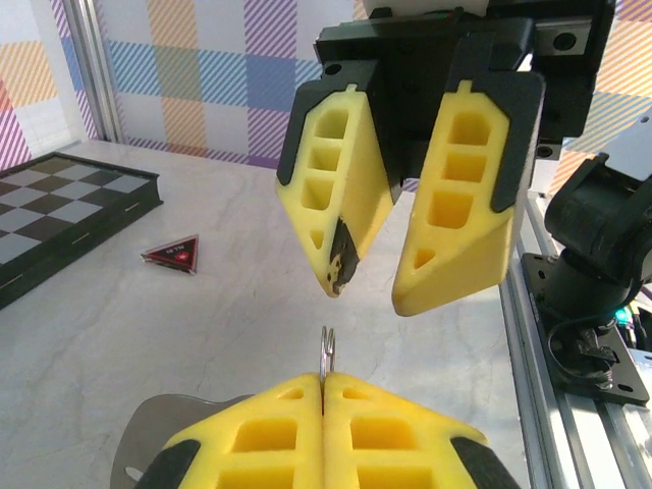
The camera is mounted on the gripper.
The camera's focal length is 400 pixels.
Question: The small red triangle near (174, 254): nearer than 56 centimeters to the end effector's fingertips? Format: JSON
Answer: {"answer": true}

